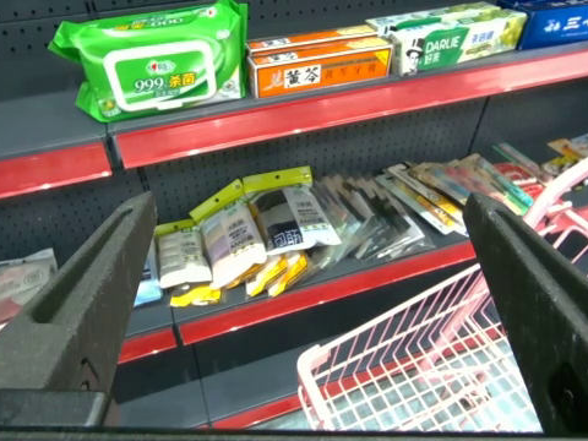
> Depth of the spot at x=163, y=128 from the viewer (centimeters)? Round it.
The depth is 46 centimeters.
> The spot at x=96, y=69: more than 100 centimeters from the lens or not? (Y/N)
N.
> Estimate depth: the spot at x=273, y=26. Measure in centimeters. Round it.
71 centimeters from the camera.
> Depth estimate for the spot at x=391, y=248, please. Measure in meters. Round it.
Roughly 0.85 meters from the viewpoint.
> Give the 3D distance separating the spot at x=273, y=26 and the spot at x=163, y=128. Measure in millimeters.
They're about 361 millimeters apart.
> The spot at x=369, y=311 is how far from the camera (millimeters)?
Close to 1148 millimeters.
